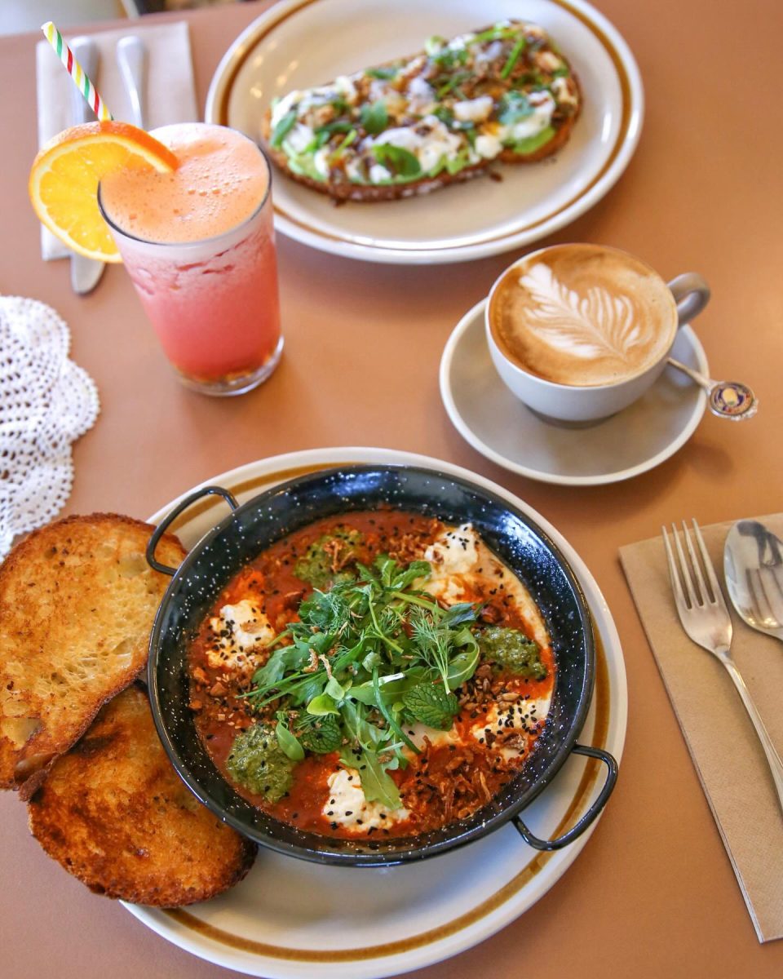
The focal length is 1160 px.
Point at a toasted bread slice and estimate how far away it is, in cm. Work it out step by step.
Pixel: (427, 117)
Edge pixels: (272, 156), (574, 79)
Apparent span = √((574 − 272)² + (156 − 79)²) = 312 px
True span ≈ 18.0 cm
Distance = focal length × true span / apparent span = 1160 × 18.0 / 312 = 66.9 cm
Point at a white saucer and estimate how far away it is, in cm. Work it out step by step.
Pixel: (564, 445)
Edge pixels: (444, 401), (693, 431)
Apparent span = √((693 − 444)² + (431 − 401)²) = 251 px
True span ≈ 12.5 cm
Distance = focal length × true span / apparent span = 1160 × 12.5 / 251 = 57.8 cm
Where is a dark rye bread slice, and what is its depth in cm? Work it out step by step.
Pixel: (425, 183)
Edge pixels: (289, 177), (581, 112)
Apparent span = √((581 − 289)² + (177 − 112)²) = 299 px
True span ≈ 17.0 cm
Distance = focal length × true span / apparent span = 1160 × 17.0 / 299 = 66.0 cm
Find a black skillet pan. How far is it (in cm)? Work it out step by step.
Pixel: (338, 500)
Edge pixels: (162, 602), (589, 692)
Apparent span = √((589 − 162)² + (692 − 602)²) = 436 px
True span ≈ 18.9 cm
Distance = focal length × true span / apparent span = 1160 × 18.9 / 436 = 50.3 cm
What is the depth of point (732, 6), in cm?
73.1
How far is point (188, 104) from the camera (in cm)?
69.5
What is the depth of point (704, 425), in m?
0.587
